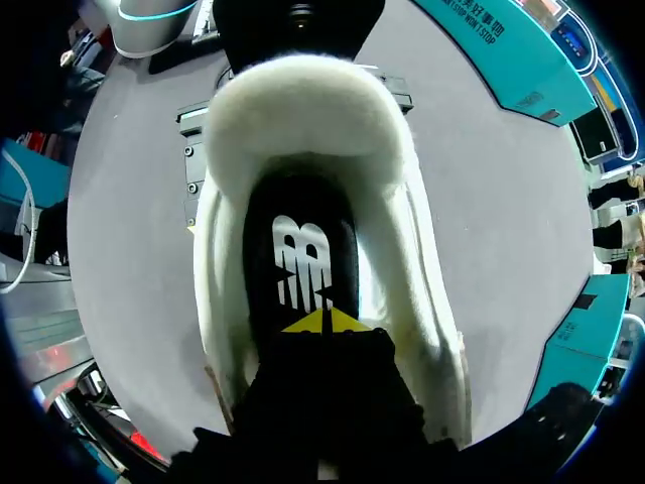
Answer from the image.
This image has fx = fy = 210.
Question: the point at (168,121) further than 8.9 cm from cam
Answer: yes

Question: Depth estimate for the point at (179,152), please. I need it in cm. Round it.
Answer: It's about 14 cm away.

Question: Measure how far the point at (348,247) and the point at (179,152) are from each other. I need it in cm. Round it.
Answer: Close to 16 cm.

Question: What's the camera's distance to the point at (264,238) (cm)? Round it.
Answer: It's 10 cm away.

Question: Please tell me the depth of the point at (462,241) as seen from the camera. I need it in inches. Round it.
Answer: Roughly 6 in.

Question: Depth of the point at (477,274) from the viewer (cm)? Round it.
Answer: It's 15 cm away.

